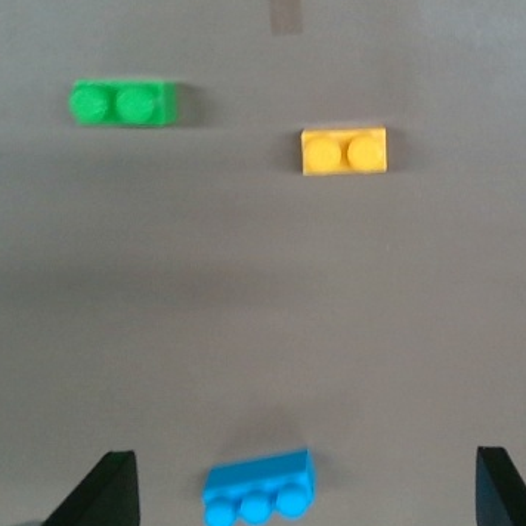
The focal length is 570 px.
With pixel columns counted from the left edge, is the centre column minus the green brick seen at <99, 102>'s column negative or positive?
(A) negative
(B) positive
(B)
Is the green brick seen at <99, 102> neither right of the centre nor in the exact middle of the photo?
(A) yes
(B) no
(A)
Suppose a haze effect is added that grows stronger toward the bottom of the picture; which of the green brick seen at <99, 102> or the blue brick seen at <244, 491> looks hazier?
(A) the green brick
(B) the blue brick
(B)
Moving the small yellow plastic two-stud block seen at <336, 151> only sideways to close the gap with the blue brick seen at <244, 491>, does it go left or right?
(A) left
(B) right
(A)
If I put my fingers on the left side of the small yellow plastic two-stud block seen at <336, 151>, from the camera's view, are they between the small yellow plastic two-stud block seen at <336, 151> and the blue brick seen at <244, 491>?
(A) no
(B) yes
(B)
